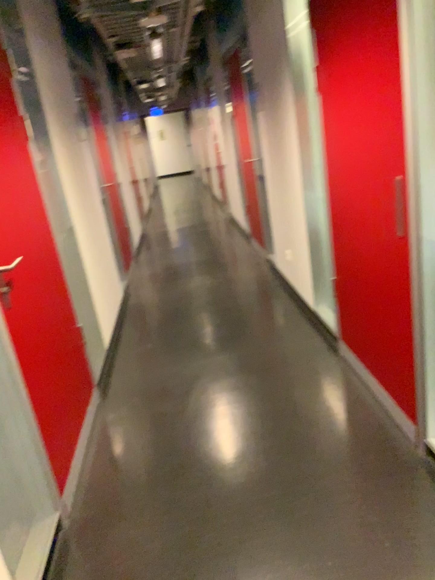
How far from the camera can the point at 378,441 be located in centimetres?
214

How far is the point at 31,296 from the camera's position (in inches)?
86.0

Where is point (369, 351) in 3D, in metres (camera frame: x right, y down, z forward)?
(0.74, 0.33, 2.34)

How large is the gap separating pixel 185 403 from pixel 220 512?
87 cm

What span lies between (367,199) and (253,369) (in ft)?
4.43

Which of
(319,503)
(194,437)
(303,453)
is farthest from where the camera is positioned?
(194,437)

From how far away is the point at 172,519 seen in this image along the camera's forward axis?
6.25 ft

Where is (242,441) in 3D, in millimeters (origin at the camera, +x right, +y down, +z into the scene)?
(123, 749, 2299)

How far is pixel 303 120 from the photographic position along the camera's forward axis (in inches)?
113

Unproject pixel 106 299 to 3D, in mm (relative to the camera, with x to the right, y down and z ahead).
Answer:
(-941, 132, 4152)

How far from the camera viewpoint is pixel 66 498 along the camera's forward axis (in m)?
2.10

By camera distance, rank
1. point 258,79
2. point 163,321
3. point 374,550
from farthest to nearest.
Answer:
point 163,321, point 258,79, point 374,550

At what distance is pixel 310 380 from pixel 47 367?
1.41 m

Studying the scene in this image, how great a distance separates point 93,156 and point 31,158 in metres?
2.06

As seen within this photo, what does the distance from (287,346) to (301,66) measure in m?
1.68

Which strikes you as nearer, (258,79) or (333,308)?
(333,308)

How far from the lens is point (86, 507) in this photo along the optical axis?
80.4 inches

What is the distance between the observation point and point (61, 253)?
3070 millimetres

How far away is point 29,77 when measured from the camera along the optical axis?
2906 millimetres

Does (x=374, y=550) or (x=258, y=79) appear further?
(x=258, y=79)

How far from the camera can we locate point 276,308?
3.86 metres

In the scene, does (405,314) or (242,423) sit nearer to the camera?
(405,314)

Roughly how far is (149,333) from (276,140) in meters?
1.73
